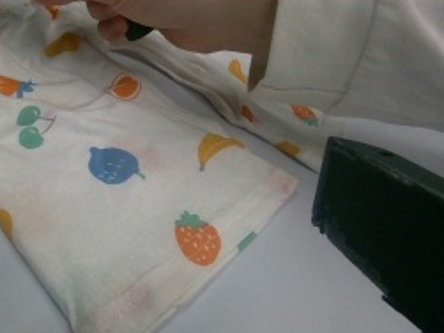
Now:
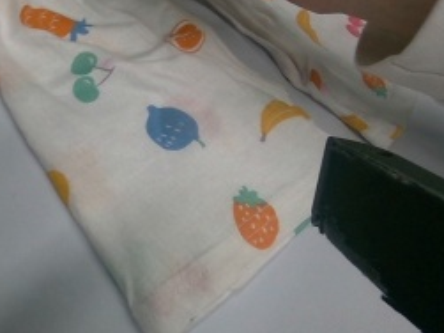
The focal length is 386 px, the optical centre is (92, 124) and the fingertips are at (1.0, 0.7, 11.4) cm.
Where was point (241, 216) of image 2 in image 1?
[183, 238]
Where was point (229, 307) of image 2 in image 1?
[175, 324]
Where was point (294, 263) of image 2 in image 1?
[240, 277]
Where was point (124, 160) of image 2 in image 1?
[67, 195]
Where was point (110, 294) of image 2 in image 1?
[53, 319]
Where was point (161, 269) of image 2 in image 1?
[104, 290]
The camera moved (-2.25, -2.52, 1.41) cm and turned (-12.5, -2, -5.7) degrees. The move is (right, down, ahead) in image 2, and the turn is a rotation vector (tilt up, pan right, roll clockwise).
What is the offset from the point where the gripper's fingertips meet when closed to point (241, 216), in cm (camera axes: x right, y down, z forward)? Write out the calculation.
In image 1: (183, 238)
Lens distortion: small
Without the rotation = (183, 238) rotated by (12.5, 2, 5.7) degrees = (186, 160)
Parallax in y = 160 - 216 = -56 px
Pixels from centre = 160 - 124 = 36 px
Depth = (focal length · move down - pixels from centre · move ahead) / parallax = (386 · (-2.52) - 36 · 1.41) / (-56) = (-972.72 - 50.76) / (-56) = -1023.48 / (-56) = 18.3 cm
Right of the camera = (x - centre x) · depth / focal length = (241 - 92) · 18.3 / 386 = 7.1 cm
Down from the camera = (y - centre y) · depth / focal length = (216 - 124) · 18.3 / 386 = 4.4 cm
From the fingertips = (right, down, depth) - fingertips = (7.1, 4.4, 18.3) - (1.0, 0.7, 11.4) = (6.1, 3.7, 6.9) cm
Between the fingers? no
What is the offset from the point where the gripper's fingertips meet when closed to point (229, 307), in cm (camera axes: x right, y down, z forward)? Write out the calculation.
In image 1: (175, 324)
Lens distortion: small
Without the rotation = (175, 324) rotated by (12.5, 2, 5.7) degrees = (167, 235)
Parallax in y = 235 - 307 = -72 px
Pixels from centre = 235 - 124 = 111 px
Depth = (focal length · move down - pixels from centre · move ahead) / parallax = (386 · (-2.52) - 111 · 1.41) / (-72) = (-972.72 - 156.51) / (-72) = -1129.23 / (-72) = 15.7 cm
Right of the camera = (x - centre x) · depth / focal length = (229 - 92) · 15.7 / 386 = 5.6 cm
Down from the camera = (y - centre y) · depth / focal length = (307 - 124) · 15.7 / 386 = 7.4 cm
From the fingertips = (right, down, depth) - fingertips = (5.6, 7.4, 15.7) - (1.0, 0.7, 11.4) = (4.6, 6.7, 4.3) cm
Between the fingers? no
